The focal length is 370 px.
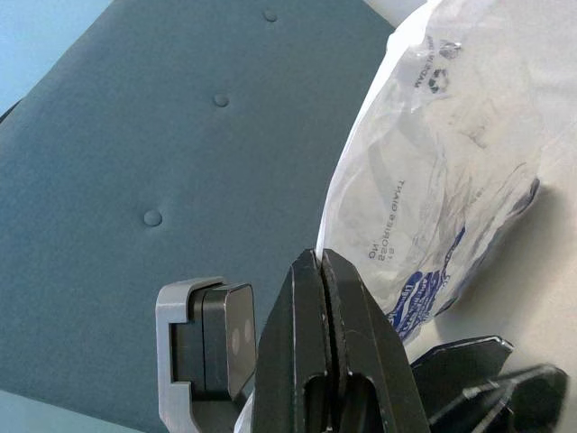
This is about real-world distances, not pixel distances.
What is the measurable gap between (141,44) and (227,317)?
1.855 ft

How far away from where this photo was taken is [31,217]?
440mm

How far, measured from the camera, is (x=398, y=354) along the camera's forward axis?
0.070 metres

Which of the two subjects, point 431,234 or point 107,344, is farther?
point 107,344

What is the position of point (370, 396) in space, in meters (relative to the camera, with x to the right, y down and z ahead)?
(0.014, 0.032, 0.064)

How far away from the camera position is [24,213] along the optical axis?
0.439 m

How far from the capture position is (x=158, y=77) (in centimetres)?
56.1

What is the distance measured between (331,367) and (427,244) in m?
0.090

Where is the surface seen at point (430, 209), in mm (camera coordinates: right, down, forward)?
(53, -1, 136)

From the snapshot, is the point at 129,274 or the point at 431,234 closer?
the point at 431,234

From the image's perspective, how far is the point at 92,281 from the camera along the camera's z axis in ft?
1.461

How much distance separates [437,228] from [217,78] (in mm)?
537

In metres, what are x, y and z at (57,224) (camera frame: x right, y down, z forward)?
(-0.284, 0.015, 0.449)

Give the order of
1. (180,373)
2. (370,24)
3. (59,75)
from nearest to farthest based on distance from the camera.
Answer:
(180,373), (59,75), (370,24)

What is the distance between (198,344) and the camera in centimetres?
13.1

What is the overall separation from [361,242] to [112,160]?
469 millimetres

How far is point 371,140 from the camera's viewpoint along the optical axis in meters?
0.112

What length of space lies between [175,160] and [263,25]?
1.097 feet

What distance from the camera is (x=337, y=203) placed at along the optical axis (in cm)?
10.9

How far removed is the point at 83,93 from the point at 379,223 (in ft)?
1.736

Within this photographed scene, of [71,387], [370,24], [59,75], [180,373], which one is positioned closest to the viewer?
[180,373]

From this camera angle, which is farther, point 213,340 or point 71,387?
point 71,387

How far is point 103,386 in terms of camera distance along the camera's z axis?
41.7 centimetres
